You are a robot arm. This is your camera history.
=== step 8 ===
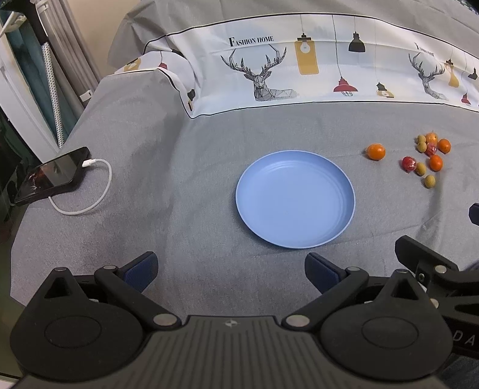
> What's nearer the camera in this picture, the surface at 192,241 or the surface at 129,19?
The surface at 192,241
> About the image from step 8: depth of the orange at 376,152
0.397m
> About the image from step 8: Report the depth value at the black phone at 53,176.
0.249m
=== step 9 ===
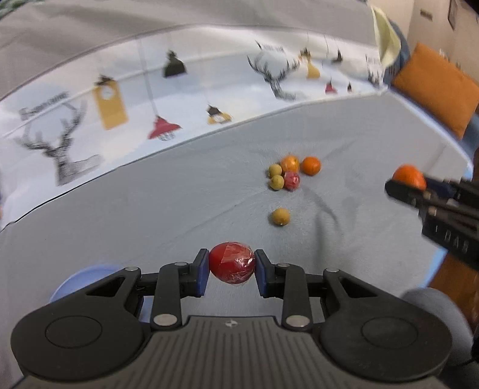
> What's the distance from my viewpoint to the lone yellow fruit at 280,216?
0.338m
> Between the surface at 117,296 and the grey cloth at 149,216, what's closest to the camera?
The surface at 117,296
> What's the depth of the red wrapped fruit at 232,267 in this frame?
0.127m
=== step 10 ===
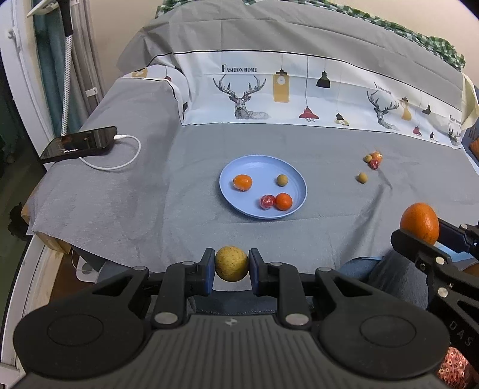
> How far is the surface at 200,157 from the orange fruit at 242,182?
0.163m
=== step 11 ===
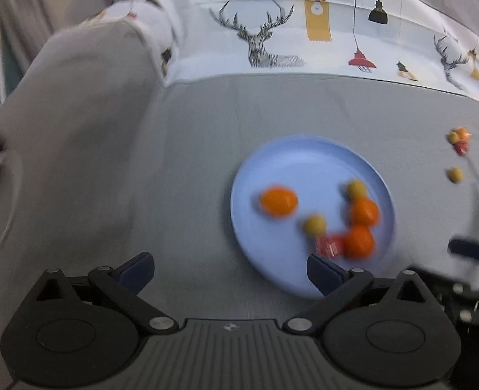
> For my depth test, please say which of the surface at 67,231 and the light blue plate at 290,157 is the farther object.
The light blue plate at 290,157
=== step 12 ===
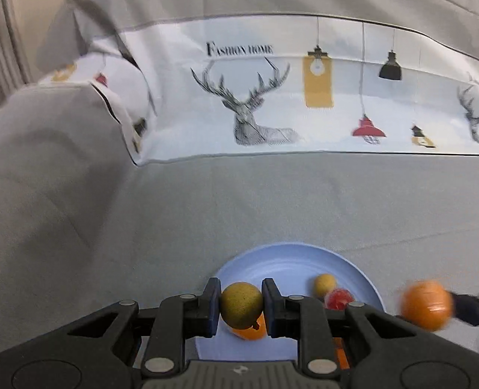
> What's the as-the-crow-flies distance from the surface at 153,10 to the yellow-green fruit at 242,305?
0.547m
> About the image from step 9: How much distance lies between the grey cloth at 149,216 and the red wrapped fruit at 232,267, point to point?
0.255m
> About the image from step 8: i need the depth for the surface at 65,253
0.201m
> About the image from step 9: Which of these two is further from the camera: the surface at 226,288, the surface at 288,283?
The surface at 226,288
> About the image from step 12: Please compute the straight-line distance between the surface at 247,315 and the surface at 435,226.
0.384m
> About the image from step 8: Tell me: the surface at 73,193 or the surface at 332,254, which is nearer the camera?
The surface at 73,193
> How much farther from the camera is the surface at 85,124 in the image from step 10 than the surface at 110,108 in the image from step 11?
0.167m
